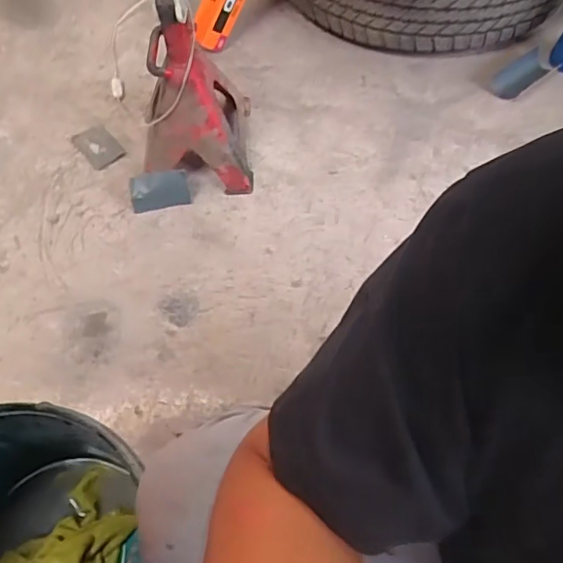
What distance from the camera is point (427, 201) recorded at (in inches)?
42.18

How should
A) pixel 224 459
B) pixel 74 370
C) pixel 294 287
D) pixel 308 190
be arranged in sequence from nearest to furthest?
1. pixel 224 459
2. pixel 74 370
3. pixel 294 287
4. pixel 308 190

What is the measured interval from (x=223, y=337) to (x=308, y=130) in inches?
18.85

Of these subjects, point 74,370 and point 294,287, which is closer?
point 74,370

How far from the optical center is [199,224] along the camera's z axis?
102.6cm

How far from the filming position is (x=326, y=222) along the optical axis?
104.2 centimetres

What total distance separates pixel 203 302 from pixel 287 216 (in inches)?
9.30

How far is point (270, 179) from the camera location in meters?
1.076

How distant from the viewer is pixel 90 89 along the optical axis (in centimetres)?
119.0

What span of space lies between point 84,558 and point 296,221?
2.129 ft

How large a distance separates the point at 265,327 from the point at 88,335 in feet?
1.004

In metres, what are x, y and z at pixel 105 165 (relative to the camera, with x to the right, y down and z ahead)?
(-0.366, -0.241, 1.091)

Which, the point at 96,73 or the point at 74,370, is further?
the point at 96,73

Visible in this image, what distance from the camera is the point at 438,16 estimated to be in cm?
108.8

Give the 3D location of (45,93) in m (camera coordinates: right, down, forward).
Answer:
(-0.546, -0.436, 1.194)

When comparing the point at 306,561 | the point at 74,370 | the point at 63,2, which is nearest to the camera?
the point at 306,561

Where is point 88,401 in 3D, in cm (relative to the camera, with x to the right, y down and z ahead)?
(-31.4, 19.4, 86.7)

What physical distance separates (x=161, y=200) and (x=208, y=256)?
148 mm

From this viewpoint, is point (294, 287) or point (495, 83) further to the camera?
point (495, 83)

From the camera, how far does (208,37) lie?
1.194 m

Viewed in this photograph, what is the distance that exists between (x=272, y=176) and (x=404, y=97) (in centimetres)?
34.2

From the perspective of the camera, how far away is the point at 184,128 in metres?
0.965

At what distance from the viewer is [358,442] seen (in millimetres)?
262
